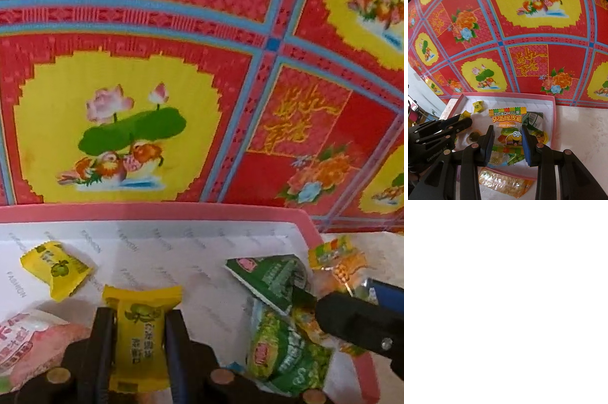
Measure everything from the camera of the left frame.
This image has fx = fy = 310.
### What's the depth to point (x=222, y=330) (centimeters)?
19.0cm

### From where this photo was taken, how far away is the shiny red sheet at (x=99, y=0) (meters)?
0.106m

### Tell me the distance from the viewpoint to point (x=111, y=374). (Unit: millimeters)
95mm

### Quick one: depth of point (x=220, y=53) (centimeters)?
14.5cm

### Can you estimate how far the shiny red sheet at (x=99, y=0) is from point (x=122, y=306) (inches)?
5.2in

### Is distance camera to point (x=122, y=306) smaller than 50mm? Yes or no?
No

